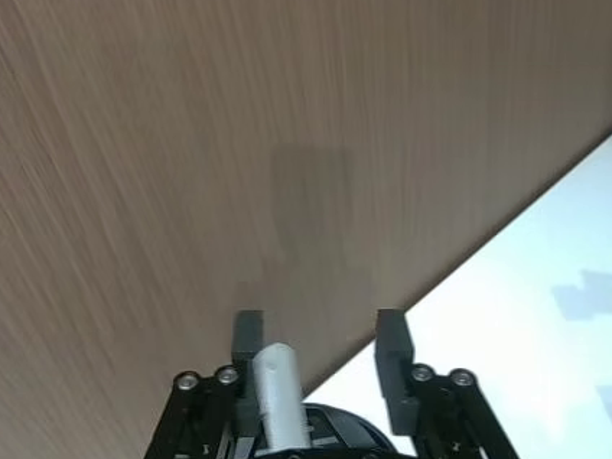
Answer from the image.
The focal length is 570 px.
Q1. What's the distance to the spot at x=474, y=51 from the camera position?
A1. 0.370m.

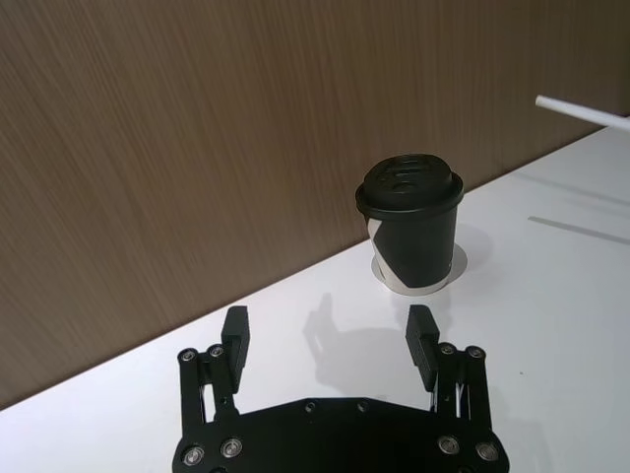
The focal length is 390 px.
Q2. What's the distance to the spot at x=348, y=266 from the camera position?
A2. 0.418m.

